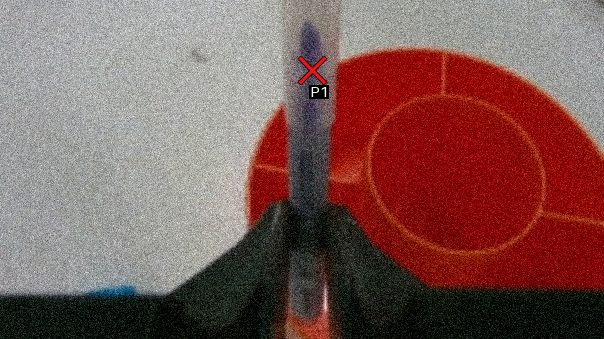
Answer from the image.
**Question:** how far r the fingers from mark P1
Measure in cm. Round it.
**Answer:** 6 cm

